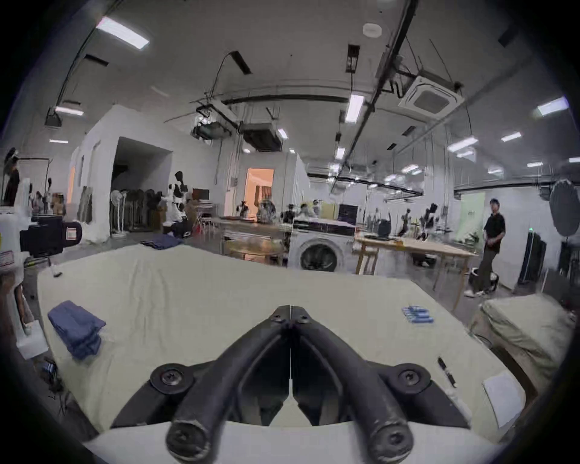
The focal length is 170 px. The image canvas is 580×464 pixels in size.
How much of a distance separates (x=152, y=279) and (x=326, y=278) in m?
0.936

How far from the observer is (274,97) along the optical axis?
3.472 meters

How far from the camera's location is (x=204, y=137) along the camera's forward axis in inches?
218.66

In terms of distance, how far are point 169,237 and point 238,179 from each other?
6.102m

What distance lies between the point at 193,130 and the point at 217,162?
1613 mm

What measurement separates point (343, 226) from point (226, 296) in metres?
1.210

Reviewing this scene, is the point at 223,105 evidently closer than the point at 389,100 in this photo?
Yes

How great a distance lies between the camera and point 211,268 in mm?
909

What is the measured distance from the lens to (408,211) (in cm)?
567.1

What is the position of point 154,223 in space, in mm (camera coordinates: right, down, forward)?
(-3920, -247, 3963)

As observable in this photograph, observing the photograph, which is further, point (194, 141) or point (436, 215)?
point (194, 141)

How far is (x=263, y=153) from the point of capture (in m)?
6.537

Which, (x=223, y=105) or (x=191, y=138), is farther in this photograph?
(x=191, y=138)

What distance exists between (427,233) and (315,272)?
4027 mm

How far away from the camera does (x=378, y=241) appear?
1.533m

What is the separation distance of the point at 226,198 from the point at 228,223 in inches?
194.96

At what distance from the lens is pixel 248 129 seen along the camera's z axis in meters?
4.973

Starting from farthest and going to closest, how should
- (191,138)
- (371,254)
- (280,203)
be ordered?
(280,203), (191,138), (371,254)

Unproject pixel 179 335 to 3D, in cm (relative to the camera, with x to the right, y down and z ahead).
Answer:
(-32.5, 30.4, 38.1)

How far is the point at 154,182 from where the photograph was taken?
170.80 inches

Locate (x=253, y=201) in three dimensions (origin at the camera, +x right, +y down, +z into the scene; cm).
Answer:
(-147.8, -124.6, 682.9)

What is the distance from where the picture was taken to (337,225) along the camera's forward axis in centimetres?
154.8

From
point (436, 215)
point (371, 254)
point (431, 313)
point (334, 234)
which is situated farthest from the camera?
point (436, 215)
